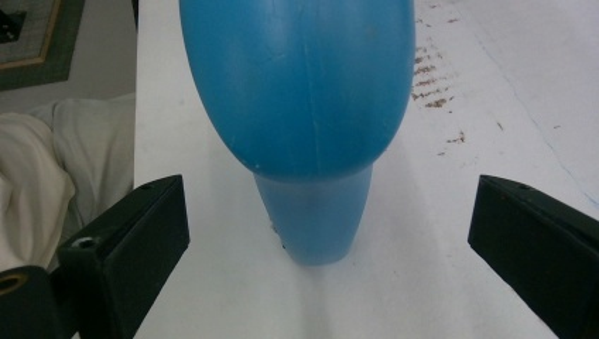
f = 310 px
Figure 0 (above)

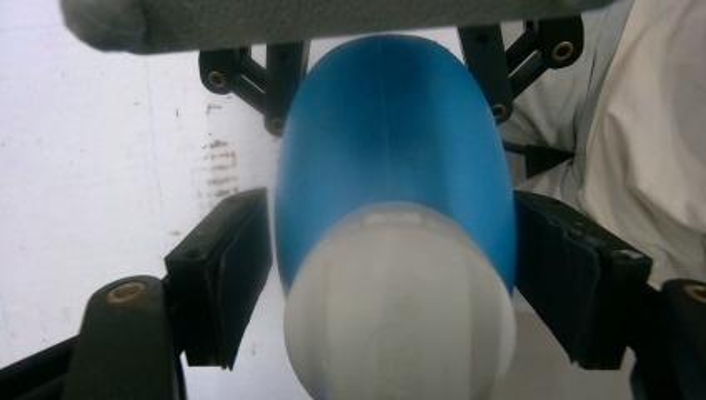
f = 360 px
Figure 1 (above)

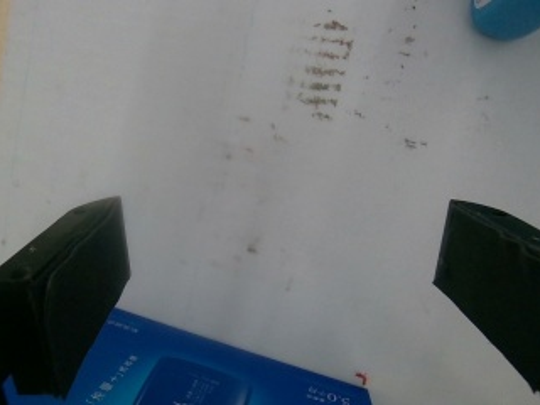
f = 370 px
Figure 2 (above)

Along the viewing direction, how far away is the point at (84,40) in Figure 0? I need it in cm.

116.8 centimetres

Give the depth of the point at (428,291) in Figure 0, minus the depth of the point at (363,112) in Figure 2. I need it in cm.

-9.4 centimetres

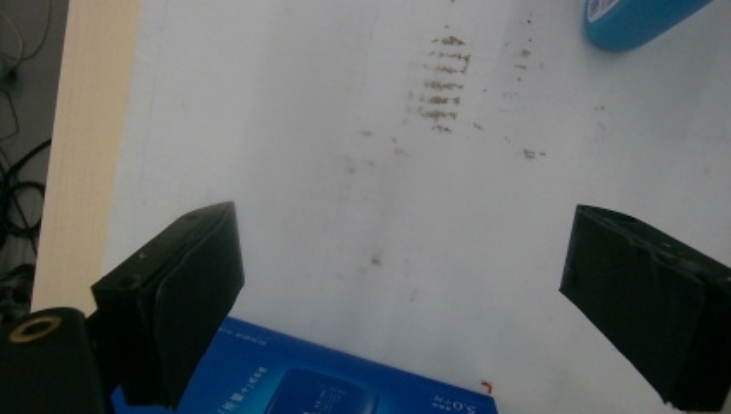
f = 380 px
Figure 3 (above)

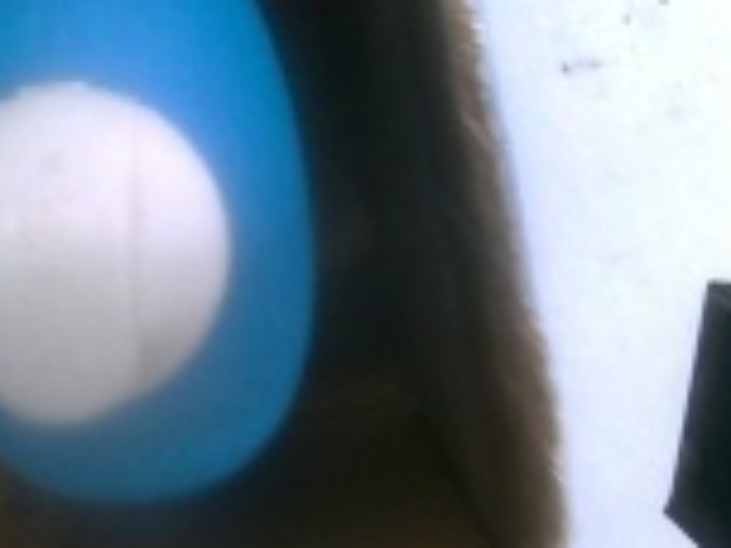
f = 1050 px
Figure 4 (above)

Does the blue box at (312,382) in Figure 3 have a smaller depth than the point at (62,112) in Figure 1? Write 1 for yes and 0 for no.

1

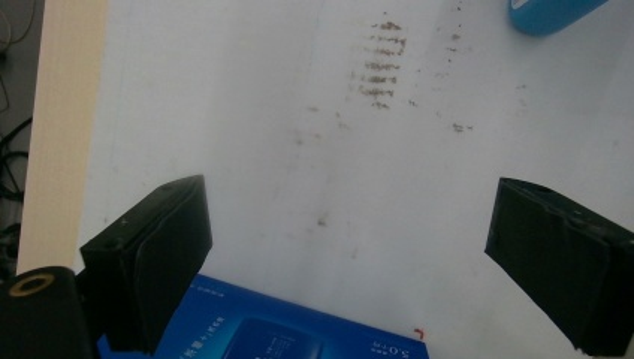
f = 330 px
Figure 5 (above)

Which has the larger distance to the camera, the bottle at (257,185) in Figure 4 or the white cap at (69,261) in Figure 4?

The bottle

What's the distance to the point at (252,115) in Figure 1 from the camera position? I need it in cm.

32.9 centimetres

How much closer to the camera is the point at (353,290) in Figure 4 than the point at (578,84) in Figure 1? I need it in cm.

12.0 centimetres

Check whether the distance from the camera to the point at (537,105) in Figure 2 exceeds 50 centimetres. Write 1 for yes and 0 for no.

0

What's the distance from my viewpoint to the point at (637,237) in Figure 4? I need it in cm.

30.8 centimetres

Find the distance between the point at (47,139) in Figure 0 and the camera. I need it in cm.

37.6 centimetres

